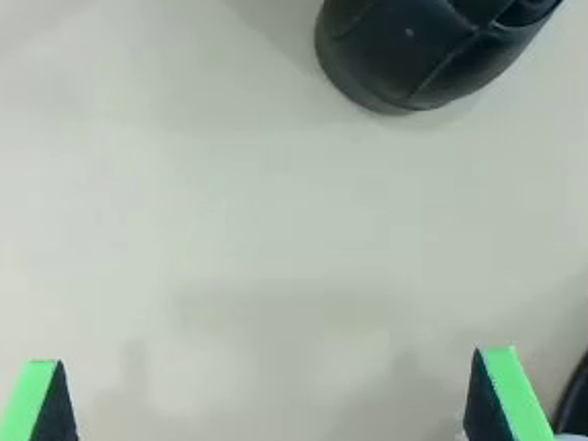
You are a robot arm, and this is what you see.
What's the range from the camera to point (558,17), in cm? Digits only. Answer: 29.6
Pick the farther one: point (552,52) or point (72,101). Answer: point (552,52)
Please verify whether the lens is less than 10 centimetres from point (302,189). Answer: nope
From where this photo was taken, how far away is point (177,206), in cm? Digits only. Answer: 26.0
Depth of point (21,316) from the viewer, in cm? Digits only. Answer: 24.7
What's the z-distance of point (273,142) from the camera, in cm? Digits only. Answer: 26.8
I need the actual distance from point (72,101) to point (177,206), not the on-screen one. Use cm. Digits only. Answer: 5.3
